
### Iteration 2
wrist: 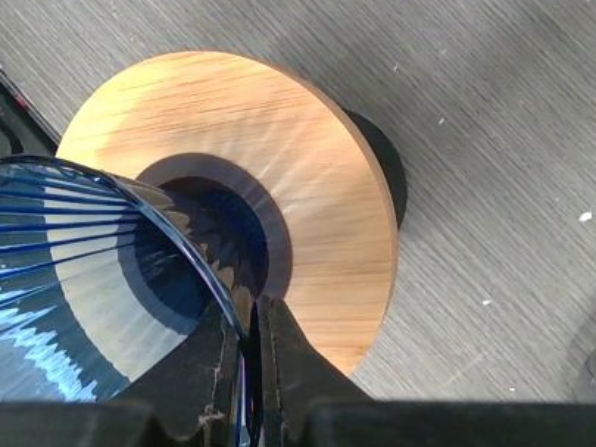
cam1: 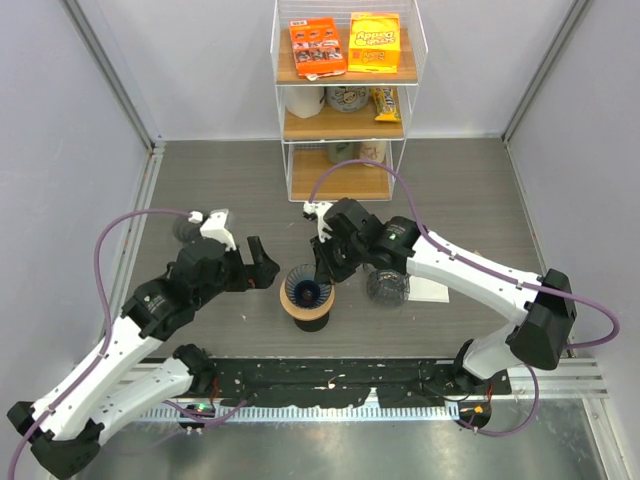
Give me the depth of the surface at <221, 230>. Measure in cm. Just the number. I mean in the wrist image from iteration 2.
15.3

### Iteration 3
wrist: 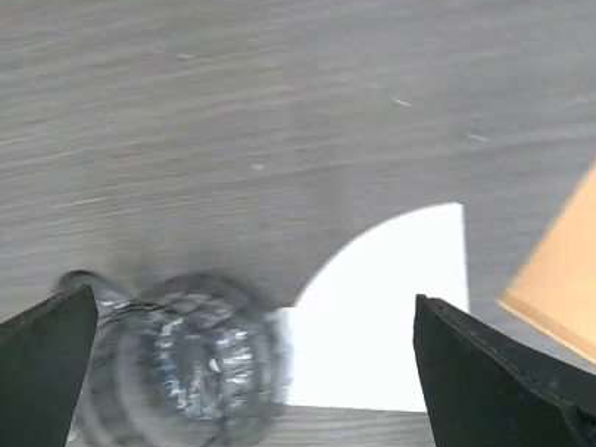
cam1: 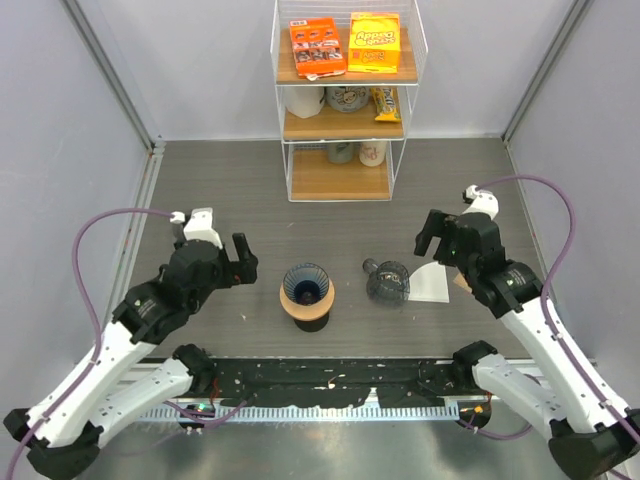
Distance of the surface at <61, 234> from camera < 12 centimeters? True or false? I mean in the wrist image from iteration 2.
false
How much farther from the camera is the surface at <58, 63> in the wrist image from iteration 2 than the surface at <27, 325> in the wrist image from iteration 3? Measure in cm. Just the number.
23.5
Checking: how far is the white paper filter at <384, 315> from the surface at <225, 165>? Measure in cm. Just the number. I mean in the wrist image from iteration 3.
13.4
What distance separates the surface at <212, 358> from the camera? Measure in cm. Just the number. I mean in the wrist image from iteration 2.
9.8
